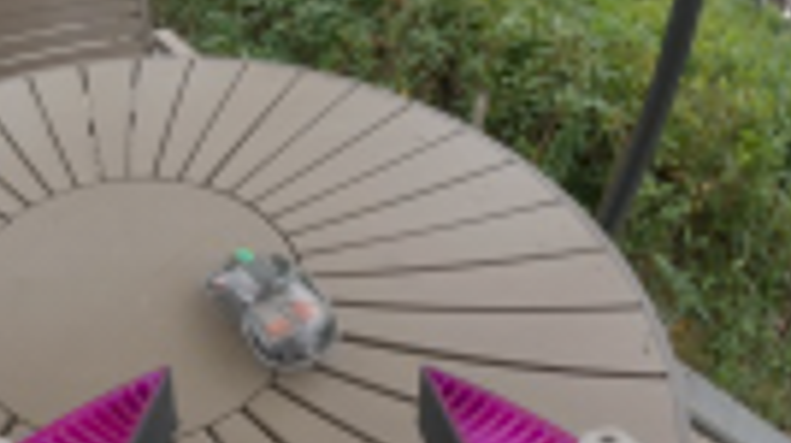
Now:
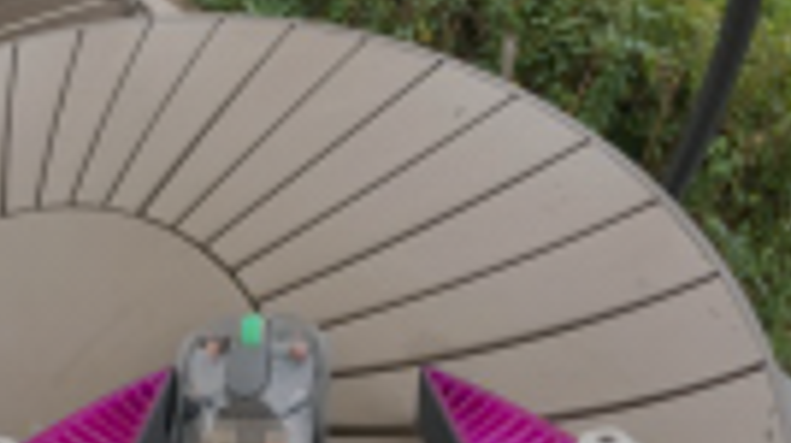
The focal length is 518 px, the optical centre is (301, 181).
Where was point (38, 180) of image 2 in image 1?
[125, 160]
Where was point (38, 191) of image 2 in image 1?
[127, 168]
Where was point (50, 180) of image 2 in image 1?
[134, 161]
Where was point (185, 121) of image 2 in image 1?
[230, 131]
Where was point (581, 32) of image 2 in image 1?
[545, 91]
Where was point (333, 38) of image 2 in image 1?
[332, 82]
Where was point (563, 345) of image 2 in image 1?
[481, 272]
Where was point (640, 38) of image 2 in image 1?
[598, 97]
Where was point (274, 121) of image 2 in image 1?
[292, 135]
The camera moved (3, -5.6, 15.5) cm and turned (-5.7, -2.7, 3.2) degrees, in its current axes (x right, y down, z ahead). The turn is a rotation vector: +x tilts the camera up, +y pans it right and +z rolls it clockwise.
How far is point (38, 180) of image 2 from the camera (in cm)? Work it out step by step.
Match in image 1: (125, 160)
Lens distortion: too large to triangulate
Depth ≈ 31.1 cm
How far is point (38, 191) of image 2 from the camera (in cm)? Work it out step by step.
Match in image 1: (127, 168)
Lens distortion: too large to triangulate
Depth ≈ 30.2 cm
